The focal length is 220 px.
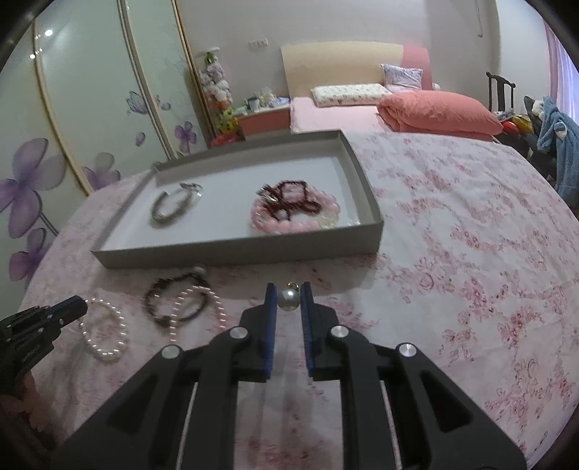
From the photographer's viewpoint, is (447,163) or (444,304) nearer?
(444,304)

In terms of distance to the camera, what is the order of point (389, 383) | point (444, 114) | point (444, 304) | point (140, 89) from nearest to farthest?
point (389, 383), point (444, 304), point (444, 114), point (140, 89)

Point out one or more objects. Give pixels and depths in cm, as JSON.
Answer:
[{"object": "beige wooden headboard", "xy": [340, 65], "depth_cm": 157.6}, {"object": "pink bed", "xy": [333, 115], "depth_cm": 135.3}]

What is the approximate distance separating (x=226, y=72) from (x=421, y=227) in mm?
2319

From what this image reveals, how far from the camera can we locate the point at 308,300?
0.102m

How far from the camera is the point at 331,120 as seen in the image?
1.290 m

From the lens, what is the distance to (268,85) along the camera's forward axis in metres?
1.814

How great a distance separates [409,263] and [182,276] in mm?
205

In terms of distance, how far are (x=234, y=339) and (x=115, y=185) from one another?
0.598 metres

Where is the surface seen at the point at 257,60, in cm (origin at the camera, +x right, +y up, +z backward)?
(-29.6, 167.9, -162.1)

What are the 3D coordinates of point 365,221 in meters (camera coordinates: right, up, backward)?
(0.071, 0.014, -0.197)

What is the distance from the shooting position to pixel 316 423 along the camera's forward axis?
0.096 m

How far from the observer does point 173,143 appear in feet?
4.825

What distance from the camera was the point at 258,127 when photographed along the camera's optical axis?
1.824 meters

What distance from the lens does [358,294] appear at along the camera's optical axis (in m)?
0.154

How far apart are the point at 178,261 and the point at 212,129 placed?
2.326 m

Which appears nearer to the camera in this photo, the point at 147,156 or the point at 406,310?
the point at 406,310

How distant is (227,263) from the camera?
7.51 inches
